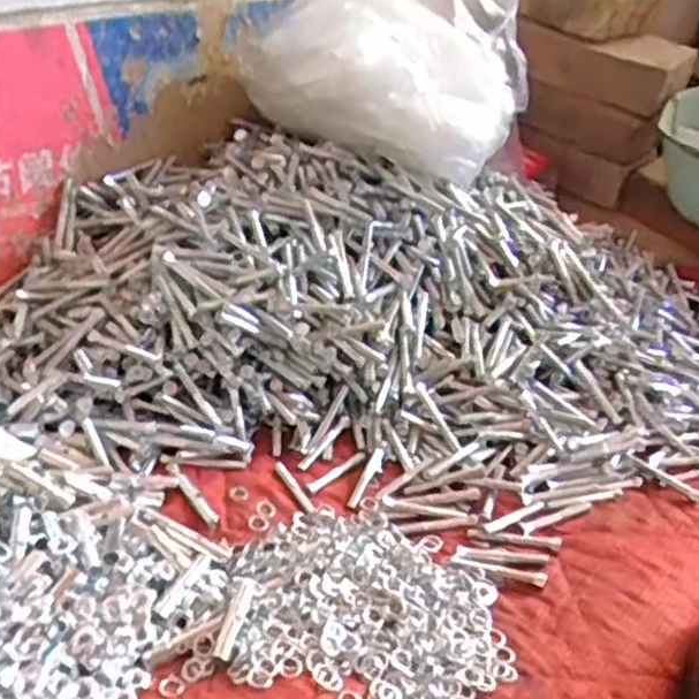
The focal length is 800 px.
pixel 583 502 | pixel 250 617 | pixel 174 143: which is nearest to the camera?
pixel 250 617

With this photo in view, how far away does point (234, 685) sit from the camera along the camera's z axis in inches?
15.68

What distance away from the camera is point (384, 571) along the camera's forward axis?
470mm

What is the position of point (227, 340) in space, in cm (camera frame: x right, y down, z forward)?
(-8.4, -0.6, 55.0)

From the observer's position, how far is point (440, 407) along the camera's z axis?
0.596 metres

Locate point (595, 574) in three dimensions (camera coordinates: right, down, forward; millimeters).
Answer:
(149, 136, 491)

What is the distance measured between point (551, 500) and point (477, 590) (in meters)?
0.100

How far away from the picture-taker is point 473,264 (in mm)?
659

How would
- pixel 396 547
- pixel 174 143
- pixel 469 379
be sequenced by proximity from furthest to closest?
pixel 174 143
pixel 469 379
pixel 396 547

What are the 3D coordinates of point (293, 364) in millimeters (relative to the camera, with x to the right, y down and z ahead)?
(-40, 11, 570)

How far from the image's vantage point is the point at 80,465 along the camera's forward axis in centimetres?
50.6

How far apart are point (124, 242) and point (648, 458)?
16.28 inches

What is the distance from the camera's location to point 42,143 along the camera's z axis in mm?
584

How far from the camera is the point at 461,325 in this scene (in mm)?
636

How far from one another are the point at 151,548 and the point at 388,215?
32.2cm

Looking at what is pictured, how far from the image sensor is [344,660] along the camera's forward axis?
41.6 centimetres

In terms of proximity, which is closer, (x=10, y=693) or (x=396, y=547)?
(x=10, y=693)

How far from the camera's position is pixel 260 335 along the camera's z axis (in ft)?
1.839

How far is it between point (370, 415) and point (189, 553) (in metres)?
0.175

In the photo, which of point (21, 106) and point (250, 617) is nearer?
point (250, 617)

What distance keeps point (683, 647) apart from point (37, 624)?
346mm

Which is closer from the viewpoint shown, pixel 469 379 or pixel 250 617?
pixel 250 617

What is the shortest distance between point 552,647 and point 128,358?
0.321 meters
